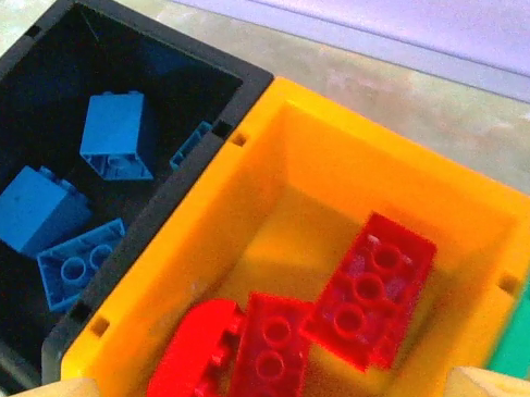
**Sweeping your gaze up the frame from its lower edge, which would you notice first, the blue lego at (38, 210) or the red lego at (362, 313)?**
The red lego

**Tapping the blue lego at (38, 210) on its right side as the camera sees it: will that move the blue lego at (38, 210) away from the red lego at (362, 313)?**
Yes

**To move the red lego at (362, 313) closer to the middle of the picture, which way would it have to go, left or right?**
Left

**Which side of the photo, bottom or top, should a crop start from so that the blue lego at (38, 210) disappears before the red lego at (362, 313)?**
Top

